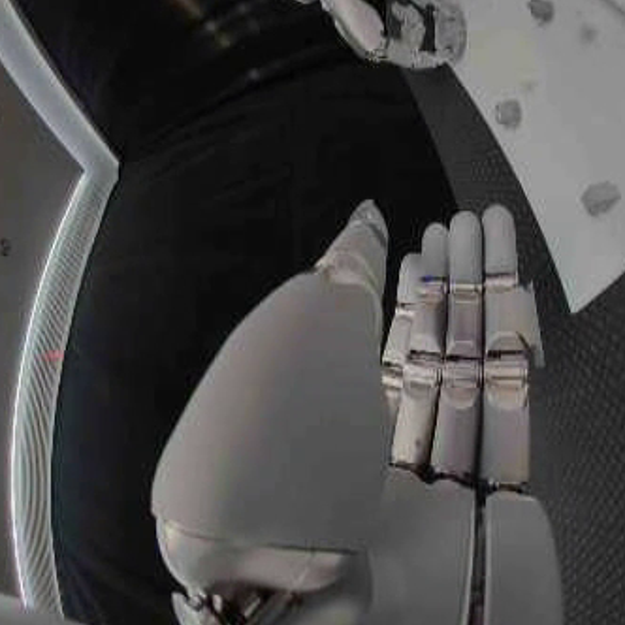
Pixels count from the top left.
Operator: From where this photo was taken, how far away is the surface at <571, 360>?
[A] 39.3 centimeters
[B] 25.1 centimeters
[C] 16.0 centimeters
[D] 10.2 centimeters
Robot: [C] 16.0 centimeters
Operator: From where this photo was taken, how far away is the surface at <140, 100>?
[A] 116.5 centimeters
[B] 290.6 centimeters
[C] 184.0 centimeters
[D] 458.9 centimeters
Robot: [A] 116.5 centimeters
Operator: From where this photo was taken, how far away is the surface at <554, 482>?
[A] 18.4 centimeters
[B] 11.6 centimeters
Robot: [A] 18.4 centimeters
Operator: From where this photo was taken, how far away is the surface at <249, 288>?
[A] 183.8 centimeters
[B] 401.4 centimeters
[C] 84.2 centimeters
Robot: [C] 84.2 centimeters
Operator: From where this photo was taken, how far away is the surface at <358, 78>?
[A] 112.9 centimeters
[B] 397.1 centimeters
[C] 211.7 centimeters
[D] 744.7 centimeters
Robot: [A] 112.9 centimeters
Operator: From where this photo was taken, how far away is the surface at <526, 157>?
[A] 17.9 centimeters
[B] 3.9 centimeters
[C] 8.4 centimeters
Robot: [A] 17.9 centimeters
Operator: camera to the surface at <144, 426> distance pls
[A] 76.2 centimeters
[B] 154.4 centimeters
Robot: [A] 76.2 centimeters
